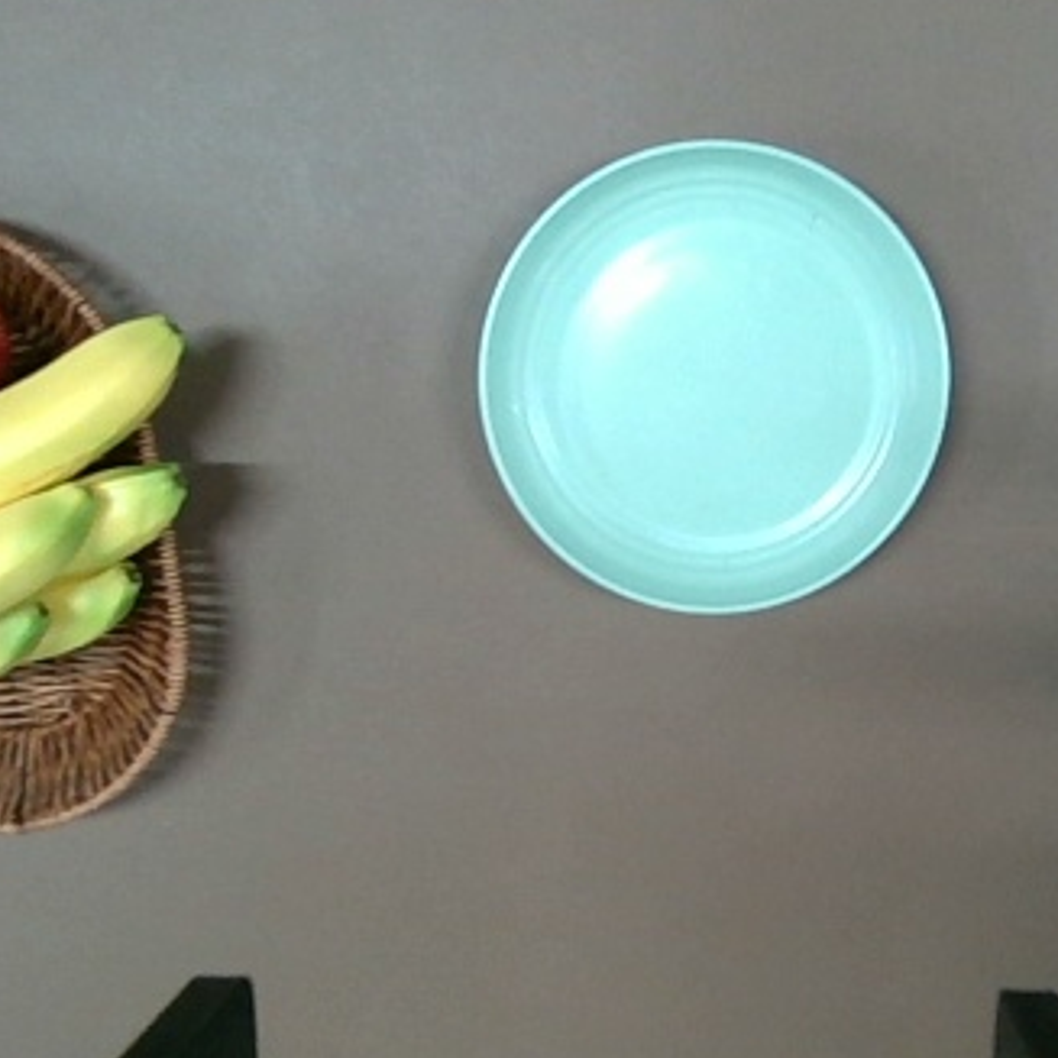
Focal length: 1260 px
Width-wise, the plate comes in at twenty centimetres.
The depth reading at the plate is fifty-six centimetres.
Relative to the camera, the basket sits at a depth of fifty-nine centimetres.
